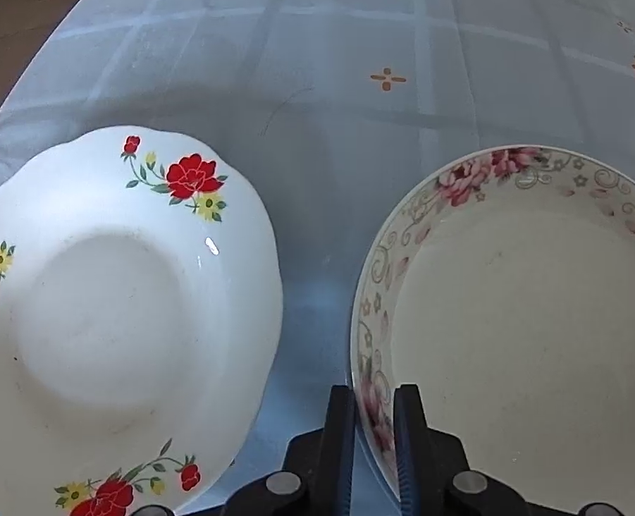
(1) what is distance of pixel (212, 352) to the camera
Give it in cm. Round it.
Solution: 16 centimeters
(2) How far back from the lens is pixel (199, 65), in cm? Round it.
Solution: 25 centimeters
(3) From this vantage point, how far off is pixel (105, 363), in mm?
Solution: 166 millimeters
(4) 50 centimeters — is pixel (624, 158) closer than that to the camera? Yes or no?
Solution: Yes
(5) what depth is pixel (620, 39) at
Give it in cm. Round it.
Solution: 28 centimeters
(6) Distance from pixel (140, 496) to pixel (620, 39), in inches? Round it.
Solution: 18 inches
